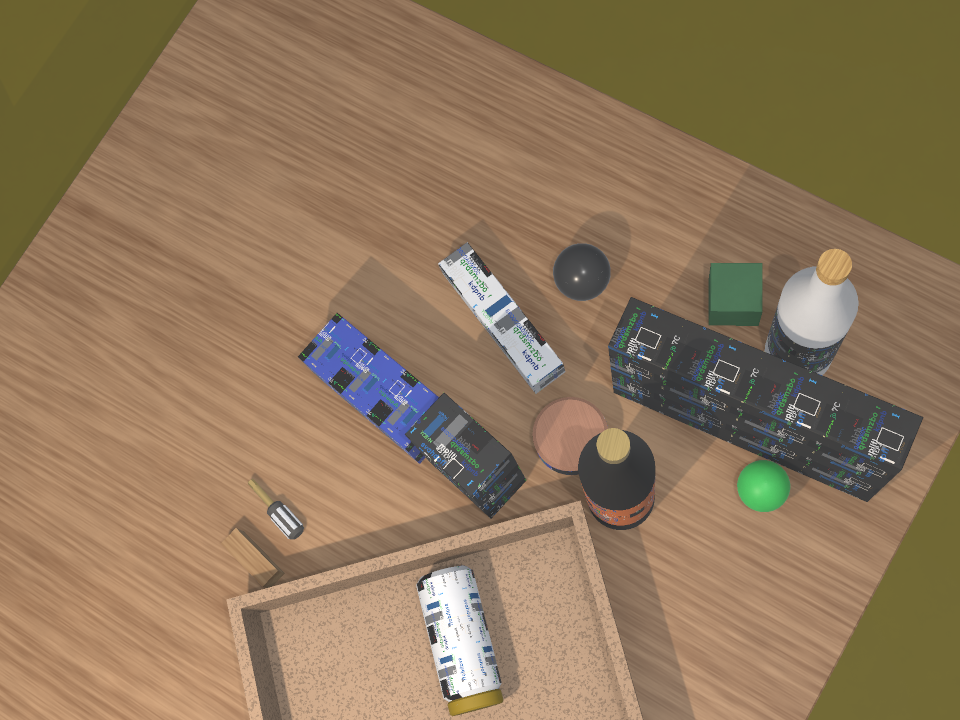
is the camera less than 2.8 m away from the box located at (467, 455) Yes
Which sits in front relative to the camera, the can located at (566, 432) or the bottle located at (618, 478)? The bottle
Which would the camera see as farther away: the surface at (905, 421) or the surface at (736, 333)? The surface at (736, 333)
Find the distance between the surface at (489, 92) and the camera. Approximately 1.59 m
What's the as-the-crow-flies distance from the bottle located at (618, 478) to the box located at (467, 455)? Approximately 0.17 m
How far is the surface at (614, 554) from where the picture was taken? Approximately 1.42 m
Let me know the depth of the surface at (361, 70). Approximately 1.62 m
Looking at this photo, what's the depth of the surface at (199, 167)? Approximately 1.61 m
